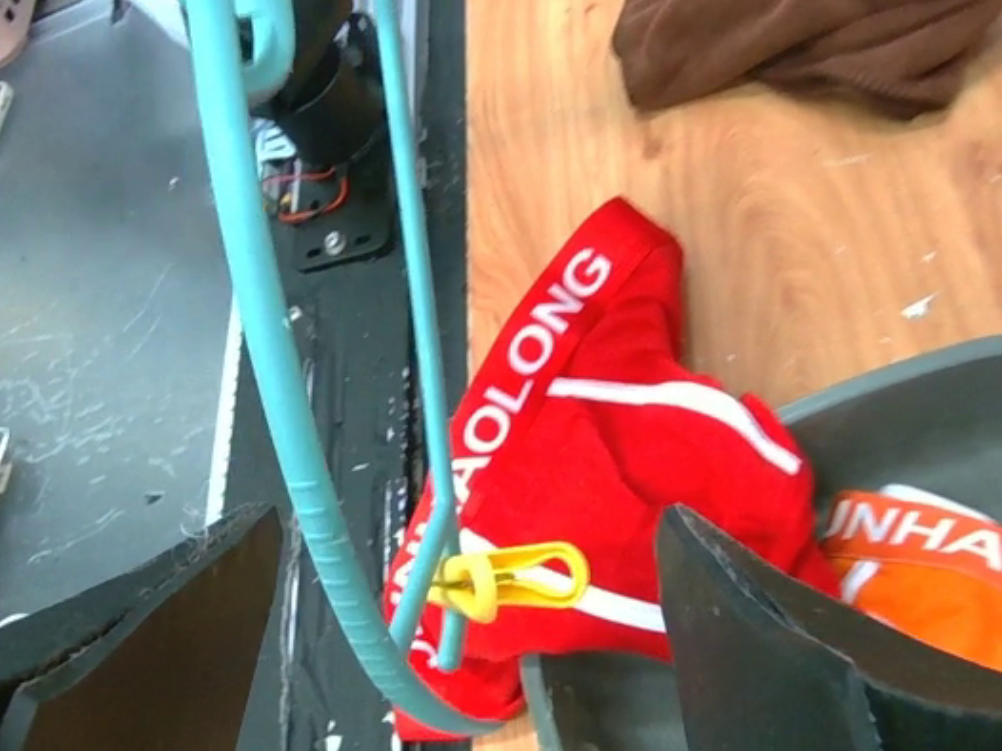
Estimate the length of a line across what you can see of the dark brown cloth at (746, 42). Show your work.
Actual span: about 19.0 cm
Opposite edges: (614, 42), (980, 42)
Span in the image = 980 - 614 = 366 px
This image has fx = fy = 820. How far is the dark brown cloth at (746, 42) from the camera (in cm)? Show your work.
Distance = focal length * actual span / span in the image = 820 * 19.0 / 366 = 42.6 cm
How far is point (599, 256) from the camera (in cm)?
39.5
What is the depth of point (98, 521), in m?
0.51
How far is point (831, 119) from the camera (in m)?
0.43
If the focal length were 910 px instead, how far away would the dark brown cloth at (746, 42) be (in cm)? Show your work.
Distance = focal length * actual span / span in the image = 910 * 19.0 / 366 = 47.2 cm
